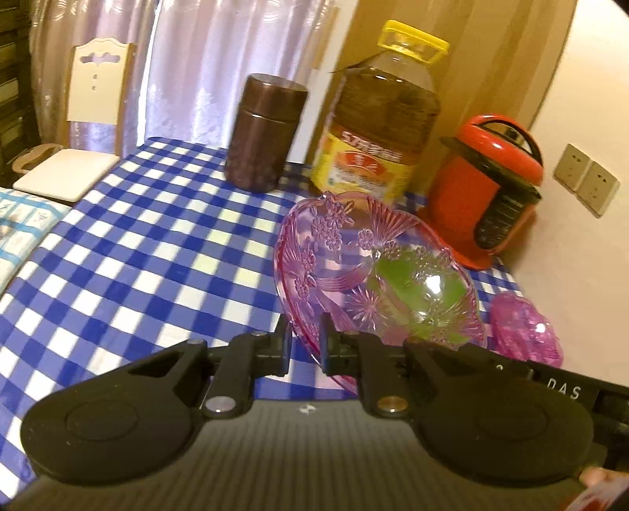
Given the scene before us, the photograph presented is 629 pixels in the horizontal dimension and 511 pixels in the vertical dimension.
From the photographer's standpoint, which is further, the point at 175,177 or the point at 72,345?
the point at 175,177

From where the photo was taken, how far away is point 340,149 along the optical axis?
1.390 feet

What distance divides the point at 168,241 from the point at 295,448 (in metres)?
0.354

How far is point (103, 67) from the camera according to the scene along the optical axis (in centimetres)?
84.0

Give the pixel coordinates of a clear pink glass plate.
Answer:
[354,251]

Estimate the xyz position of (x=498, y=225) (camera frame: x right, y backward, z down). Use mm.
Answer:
(336, -434, -39)

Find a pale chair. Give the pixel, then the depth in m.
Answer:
(96, 98), 0.902 m

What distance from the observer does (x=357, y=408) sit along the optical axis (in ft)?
0.194

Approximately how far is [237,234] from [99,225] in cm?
20.1

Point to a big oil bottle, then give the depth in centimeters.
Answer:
(377, 130), 38.5 centimeters

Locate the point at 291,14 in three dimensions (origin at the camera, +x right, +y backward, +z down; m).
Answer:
(-0.066, -0.985, -1.031)

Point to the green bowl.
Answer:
(416, 286)

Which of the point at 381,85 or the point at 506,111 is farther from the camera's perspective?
the point at 506,111

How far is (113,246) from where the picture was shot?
31.0cm

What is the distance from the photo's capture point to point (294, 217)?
19.3 centimetres

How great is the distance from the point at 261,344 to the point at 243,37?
56.38 inches

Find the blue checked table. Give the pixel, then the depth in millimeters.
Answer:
(149, 244), 335 millimeters

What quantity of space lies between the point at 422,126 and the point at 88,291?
495 mm

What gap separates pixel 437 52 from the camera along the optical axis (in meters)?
0.329

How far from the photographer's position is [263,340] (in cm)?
10.1

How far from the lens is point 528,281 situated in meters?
0.501

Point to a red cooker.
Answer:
(491, 184)

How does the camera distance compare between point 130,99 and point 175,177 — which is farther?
point 130,99
